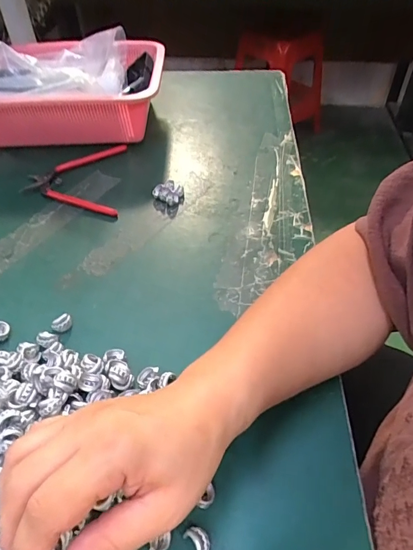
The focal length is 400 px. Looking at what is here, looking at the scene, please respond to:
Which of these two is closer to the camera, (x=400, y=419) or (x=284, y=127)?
(x=400, y=419)

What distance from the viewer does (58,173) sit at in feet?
1.68

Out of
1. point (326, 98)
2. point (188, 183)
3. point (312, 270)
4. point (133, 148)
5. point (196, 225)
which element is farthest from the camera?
point (326, 98)

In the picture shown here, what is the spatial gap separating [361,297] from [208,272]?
156mm

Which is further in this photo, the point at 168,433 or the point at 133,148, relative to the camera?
the point at 133,148

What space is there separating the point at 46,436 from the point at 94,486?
4.5 cm

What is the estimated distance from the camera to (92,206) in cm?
46.8

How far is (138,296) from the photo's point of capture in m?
0.38

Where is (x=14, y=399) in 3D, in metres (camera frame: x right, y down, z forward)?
(-0.137, 0.089, 0.284)

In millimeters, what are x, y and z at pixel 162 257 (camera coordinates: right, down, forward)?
(-46, -19, 415)

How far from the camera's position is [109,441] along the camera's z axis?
0.590 ft

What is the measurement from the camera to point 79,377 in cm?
30.8

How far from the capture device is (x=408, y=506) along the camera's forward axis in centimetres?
21.6

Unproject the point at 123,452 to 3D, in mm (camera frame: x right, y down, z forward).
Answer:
(-37, 80, 179)

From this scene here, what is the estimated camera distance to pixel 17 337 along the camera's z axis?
0.35m

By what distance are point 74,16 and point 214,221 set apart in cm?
144.1

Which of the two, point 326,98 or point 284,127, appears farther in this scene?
point 326,98

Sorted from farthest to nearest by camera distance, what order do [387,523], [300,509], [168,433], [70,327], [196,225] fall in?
[196,225] > [70,327] > [300,509] > [387,523] > [168,433]

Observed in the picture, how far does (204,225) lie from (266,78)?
391 mm

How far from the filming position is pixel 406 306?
0.934 ft

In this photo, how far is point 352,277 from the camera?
0.30m

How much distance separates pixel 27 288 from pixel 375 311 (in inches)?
12.43

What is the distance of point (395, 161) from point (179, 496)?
2.50 metres
